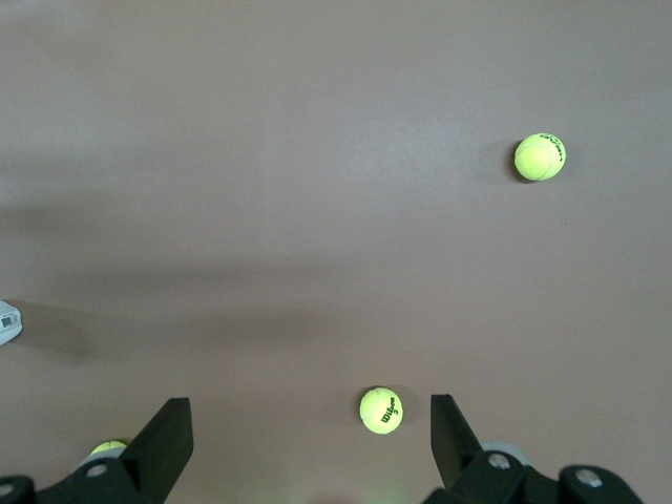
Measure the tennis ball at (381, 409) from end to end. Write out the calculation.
True span ~ 6.7 cm
Opposite edges: (362, 420), (401, 400)
Span in pixels = sqrt((401 - 362)**2 + (420 - 400)**2) = 44 px
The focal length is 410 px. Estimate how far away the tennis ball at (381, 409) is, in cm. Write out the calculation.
Distance = focal length * true span / span in pixels = 410 * 6.7 / 44 = 62.4 cm
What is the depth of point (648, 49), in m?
0.593
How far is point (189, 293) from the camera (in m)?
0.664
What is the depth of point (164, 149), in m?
0.633
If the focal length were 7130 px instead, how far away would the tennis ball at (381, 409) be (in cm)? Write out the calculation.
Distance = focal length * true span / span in pixels = 7130 * 6.7 / 44 = 1085.7 cm
